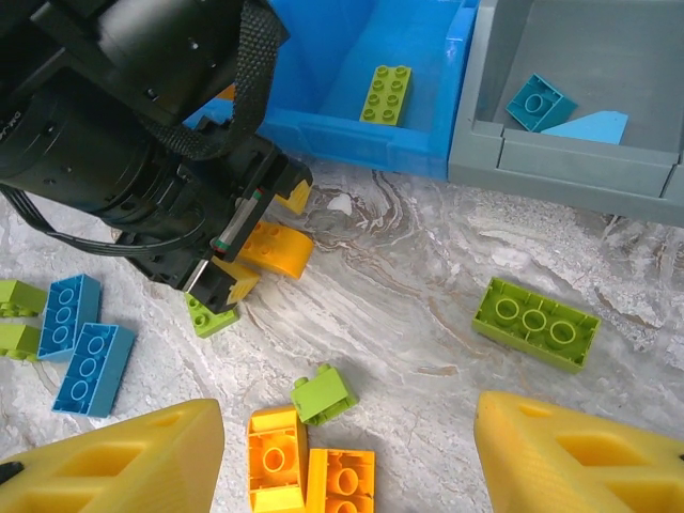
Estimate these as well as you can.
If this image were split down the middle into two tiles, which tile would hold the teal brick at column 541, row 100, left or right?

right

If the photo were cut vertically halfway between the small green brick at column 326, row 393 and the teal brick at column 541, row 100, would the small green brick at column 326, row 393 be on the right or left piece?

left

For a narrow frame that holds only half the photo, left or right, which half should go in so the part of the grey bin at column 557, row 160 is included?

right

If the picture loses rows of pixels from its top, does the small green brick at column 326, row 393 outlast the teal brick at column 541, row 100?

yes

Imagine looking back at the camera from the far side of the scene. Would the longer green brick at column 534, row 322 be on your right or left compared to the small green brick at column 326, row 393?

left

